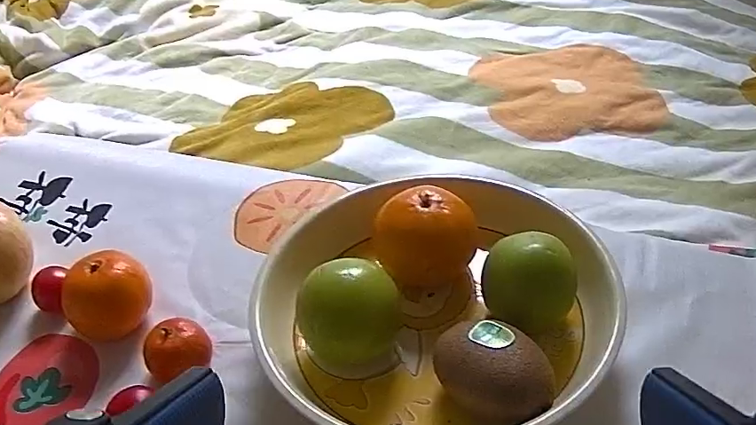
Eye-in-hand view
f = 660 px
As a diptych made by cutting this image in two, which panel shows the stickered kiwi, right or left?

right

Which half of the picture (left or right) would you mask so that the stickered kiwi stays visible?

left

